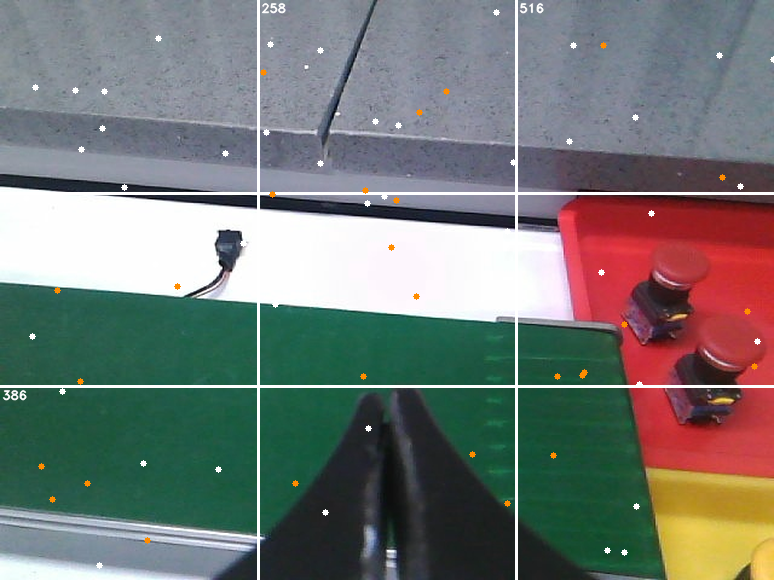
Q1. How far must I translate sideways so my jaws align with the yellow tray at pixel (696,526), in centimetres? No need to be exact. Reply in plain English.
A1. Estimate: 18 centimetres to the right.

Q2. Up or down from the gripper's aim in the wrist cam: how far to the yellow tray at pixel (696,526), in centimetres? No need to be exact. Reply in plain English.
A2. That's 20 centimetres down, gripper frame.

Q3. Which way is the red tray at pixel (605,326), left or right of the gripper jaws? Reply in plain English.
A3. Easy: right.

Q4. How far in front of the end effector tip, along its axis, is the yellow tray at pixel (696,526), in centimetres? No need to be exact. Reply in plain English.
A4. 19 centimetres from the fingertips.

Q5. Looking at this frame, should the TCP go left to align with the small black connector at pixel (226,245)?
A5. yes

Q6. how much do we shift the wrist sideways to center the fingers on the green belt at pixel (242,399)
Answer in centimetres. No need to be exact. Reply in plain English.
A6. Approximately 9 centimetres to the left.

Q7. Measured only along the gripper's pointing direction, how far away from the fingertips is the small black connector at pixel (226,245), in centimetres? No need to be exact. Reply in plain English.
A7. Approximately 39 centimetres.

